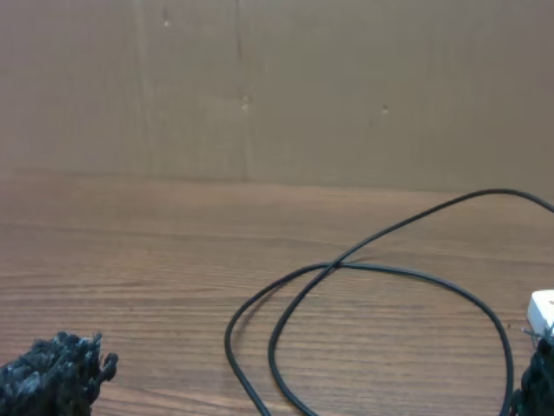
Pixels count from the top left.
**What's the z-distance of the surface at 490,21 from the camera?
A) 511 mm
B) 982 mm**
A

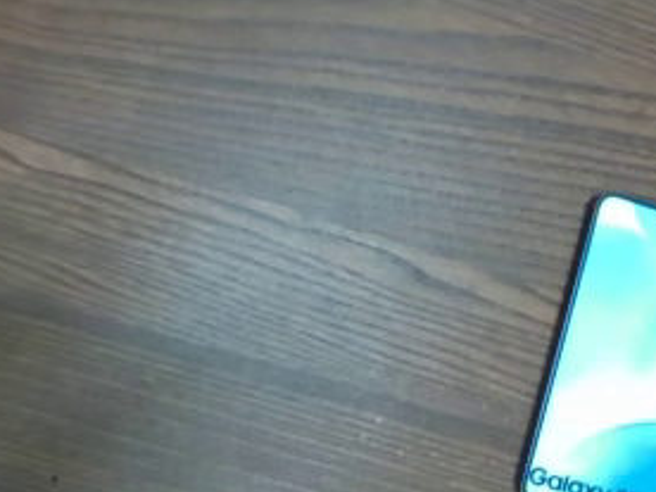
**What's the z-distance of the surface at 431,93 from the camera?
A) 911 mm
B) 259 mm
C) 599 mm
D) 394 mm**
D

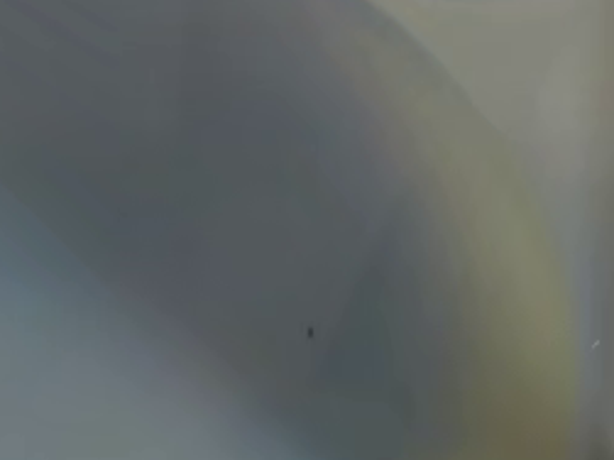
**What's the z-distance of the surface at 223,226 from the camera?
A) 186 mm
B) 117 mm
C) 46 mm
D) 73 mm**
D

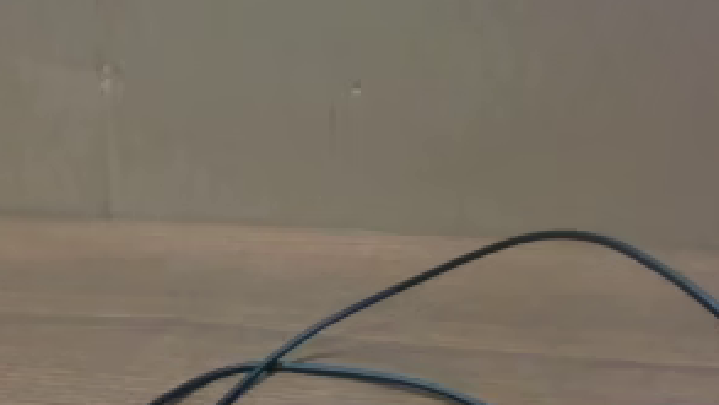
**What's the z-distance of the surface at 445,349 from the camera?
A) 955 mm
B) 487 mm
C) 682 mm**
B

